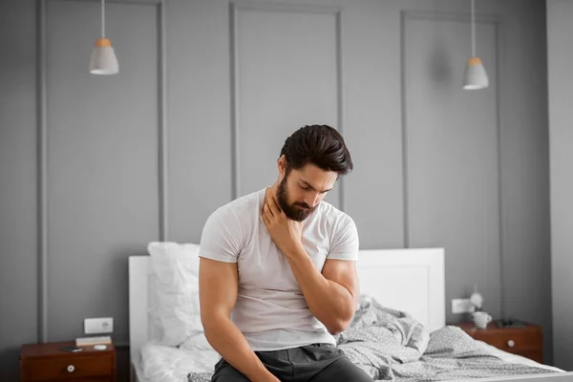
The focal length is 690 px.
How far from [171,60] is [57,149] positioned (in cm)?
79

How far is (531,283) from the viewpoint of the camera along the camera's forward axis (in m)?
4.46

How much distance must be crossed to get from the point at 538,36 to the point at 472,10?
0.51 m

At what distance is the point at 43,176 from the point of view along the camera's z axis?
3664mm

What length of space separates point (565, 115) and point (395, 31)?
3.75 feet

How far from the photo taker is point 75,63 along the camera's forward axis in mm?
3738

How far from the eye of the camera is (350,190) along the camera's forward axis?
4156 millimetres

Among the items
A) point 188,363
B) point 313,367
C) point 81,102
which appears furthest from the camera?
point 81,102

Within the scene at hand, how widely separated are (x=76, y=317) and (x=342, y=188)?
1669 mm

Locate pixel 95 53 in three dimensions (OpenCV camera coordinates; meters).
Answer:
(-0.97, -0.70, 3.48)

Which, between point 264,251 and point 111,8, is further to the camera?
point 111,8

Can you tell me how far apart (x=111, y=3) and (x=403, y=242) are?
2206 millimetres

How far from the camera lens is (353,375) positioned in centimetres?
195

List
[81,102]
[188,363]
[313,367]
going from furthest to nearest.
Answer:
[81,102] > [188,363] > [313,367]

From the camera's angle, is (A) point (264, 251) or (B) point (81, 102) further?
(B) point (81, 102)

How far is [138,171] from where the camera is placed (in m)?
3.83

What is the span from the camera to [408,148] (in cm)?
426

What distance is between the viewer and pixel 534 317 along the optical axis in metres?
4.45

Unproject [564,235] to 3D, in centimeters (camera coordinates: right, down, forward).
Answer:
(168, 27, 415)

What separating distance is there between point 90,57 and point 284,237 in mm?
2266

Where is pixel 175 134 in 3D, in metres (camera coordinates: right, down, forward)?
(-0.63, -0.32, 3.89)

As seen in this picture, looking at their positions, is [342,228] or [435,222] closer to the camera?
[342,228]

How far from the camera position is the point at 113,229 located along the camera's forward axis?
3.78m
